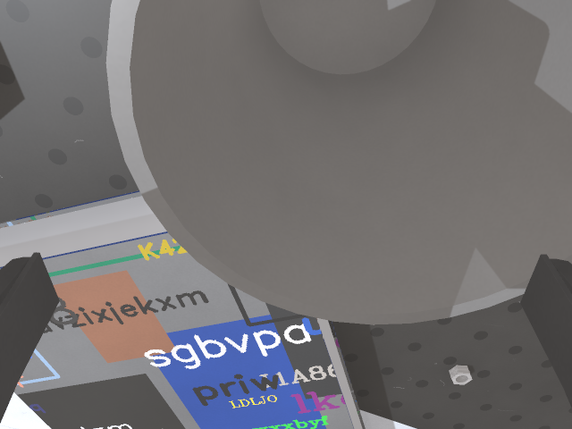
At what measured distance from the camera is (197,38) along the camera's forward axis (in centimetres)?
9.0

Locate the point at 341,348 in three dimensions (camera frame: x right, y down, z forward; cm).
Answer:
(2.8, 6.7, 24.4)

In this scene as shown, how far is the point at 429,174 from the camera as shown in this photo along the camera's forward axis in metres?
0.114

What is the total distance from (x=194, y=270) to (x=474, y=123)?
4.04 inches

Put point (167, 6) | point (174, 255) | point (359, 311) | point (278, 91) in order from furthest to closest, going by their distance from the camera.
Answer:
1. point (174, 255)
2. point (278, 91)
3. point (359, 311)
4. point (167, 6)

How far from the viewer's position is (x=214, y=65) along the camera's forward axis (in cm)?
10.2

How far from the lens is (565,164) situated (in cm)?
8.8

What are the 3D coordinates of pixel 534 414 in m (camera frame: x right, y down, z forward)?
(0.143, 0.115, 0.279)

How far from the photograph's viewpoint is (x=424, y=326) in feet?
0.767

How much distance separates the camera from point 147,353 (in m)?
0.196

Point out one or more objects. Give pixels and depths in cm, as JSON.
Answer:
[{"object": "cup", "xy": [352, 146], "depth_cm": 12.8}, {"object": "nut", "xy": [460, 374], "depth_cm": 24.8}, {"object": "book", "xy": [165, 334], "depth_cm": 18.9}]

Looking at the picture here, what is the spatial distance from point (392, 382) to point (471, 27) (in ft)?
0.641

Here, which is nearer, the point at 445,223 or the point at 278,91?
the point at 445,223

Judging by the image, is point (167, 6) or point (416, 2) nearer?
point (167, 6)

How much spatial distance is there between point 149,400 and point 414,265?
164 millimetres

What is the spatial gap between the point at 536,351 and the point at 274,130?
0.661ft

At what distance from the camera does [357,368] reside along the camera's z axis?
0.833 ft

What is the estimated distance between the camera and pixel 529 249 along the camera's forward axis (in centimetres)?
8.8
